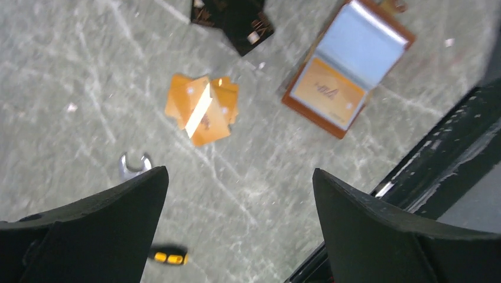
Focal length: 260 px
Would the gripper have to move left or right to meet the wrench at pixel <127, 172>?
left
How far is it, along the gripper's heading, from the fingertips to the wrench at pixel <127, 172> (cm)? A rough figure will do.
12
